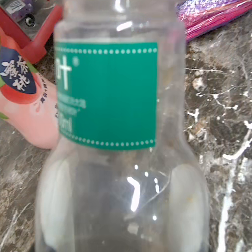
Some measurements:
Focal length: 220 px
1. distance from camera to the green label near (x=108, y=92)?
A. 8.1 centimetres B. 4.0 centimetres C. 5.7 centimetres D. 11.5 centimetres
C.
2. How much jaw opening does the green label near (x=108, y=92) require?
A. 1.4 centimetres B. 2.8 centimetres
B.
